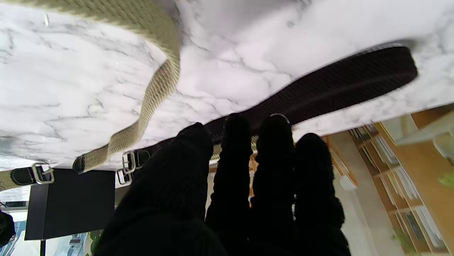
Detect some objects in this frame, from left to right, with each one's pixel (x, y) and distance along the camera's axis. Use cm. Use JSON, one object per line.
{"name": "wooden bookshelf", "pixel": [397, 190], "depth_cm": 60.3}
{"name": "green plant", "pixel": [404, 239], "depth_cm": 54.8}
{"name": "book", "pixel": [414, 225], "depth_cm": 55.5}

